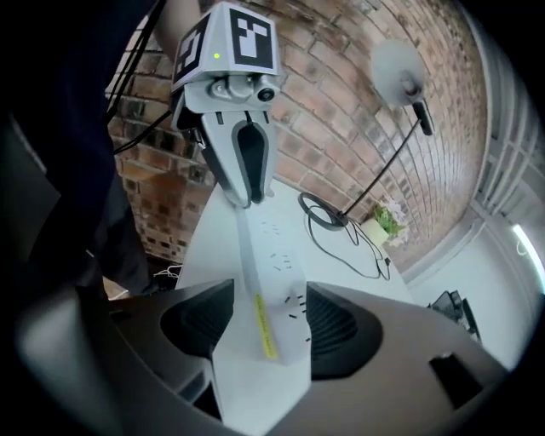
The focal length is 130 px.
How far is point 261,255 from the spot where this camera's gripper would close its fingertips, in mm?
45

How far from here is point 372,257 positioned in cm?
35.2

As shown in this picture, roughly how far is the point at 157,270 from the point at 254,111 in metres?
0.895

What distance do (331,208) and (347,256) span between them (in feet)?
0.617

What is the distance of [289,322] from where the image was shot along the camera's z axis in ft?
0.351

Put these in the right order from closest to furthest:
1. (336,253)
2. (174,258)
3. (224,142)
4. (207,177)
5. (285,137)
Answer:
(224,142) < (336,253) < (285,137) < (207,177) < (174,258)

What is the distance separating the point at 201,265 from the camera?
106 mm

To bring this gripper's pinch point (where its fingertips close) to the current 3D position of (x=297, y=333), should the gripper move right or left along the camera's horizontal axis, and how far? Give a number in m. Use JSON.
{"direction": "right", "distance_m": 0.034}

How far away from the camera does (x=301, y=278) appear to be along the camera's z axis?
0.157 metres

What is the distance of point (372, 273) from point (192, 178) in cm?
57.0

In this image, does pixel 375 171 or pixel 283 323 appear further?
pixel 375 171

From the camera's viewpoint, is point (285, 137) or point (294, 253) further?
point (285, 137)

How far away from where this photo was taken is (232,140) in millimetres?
100

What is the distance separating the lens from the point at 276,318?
0.104 meters

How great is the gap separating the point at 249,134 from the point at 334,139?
0.279 meters

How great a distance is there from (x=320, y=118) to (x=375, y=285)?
43.5 centimetres

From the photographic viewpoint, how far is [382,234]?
43.7 centimetres

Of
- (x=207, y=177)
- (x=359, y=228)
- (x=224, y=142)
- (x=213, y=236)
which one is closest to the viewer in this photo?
(x=224, y=142)

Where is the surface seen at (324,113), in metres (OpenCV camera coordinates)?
(0.133, -0.258, 0.254)

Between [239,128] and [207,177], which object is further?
[207,177]

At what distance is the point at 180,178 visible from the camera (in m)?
0.325

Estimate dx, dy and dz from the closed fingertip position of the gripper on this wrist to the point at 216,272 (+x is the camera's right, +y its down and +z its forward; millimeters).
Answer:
(-44, 0, 3)

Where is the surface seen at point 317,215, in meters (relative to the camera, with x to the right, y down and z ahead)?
(0.126, -0.003, 0.335)

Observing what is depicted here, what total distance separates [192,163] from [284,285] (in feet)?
1.189

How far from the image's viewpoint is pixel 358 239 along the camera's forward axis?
0.372 meters

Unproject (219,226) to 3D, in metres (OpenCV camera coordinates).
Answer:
(-0.063, 0.012, 0.149)

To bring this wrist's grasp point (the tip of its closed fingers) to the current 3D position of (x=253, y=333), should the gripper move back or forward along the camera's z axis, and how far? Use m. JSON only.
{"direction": "back", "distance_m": 0.021}
